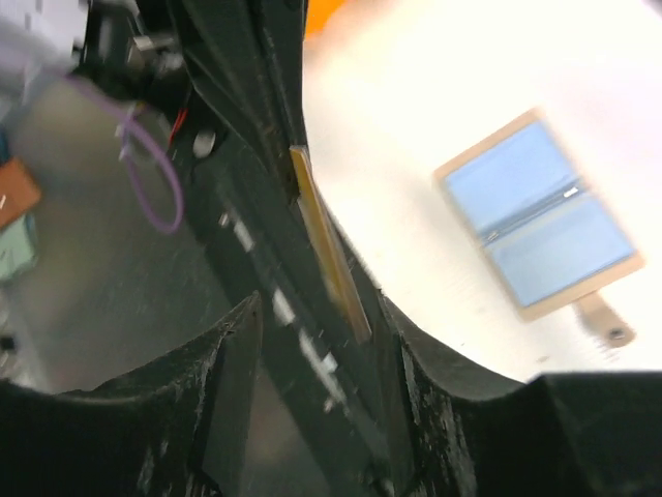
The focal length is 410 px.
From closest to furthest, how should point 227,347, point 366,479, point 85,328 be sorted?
point 227,347
point 366,479
point 85,328

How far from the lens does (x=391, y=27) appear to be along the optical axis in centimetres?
41.7

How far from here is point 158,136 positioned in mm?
540

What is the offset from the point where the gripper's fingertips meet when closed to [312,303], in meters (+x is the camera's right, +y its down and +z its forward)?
(-0.016, 0.037, 0.287)

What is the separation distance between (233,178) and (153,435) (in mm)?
451

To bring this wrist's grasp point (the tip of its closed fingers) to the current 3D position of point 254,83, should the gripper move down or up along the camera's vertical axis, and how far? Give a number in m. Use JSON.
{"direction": "up", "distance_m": 0.083}

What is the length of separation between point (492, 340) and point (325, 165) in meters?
0.242

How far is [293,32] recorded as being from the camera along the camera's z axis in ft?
0.493

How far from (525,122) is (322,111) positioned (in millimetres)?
206

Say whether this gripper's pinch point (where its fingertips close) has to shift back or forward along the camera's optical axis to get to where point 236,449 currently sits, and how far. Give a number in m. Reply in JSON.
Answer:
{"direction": "back", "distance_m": 0.040}

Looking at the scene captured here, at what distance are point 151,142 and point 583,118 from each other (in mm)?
503

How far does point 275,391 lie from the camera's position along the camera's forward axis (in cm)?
44.6

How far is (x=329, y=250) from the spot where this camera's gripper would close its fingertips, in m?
0.034

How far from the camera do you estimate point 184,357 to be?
0.089 meters

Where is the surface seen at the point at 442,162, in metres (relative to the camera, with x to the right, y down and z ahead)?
(0.104, -0.085, 0.389)

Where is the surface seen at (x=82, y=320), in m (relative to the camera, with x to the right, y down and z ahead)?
(-0.363, 0.100, 0.579)

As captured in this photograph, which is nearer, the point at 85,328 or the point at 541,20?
the point at 541,20

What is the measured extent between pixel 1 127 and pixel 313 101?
0.599m

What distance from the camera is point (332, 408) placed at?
1.371ft

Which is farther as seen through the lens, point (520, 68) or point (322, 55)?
point (322, 55)

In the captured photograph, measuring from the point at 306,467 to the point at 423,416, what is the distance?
409 mm

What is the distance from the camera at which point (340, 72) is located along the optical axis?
0.438 m

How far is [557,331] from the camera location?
1.117 ft

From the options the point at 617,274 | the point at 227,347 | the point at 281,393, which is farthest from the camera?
the point at 281,393

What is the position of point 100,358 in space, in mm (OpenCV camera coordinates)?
(-324, 150, 560)

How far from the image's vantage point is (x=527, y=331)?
1.147 feet

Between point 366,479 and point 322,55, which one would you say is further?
point 322,55
